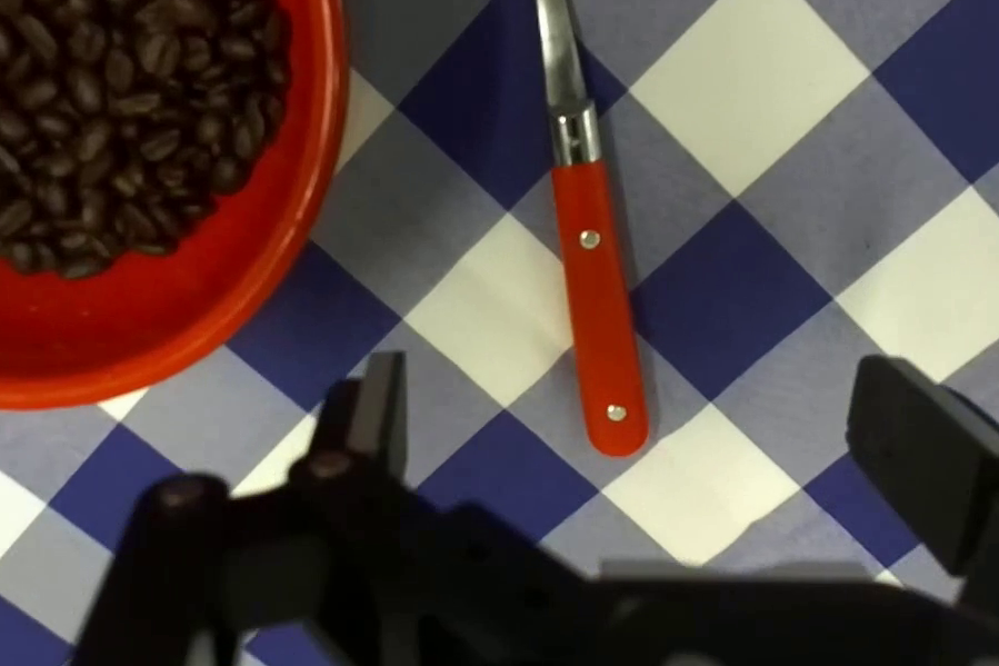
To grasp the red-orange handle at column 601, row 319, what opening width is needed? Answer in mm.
16
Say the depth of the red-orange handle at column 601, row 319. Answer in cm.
21.4
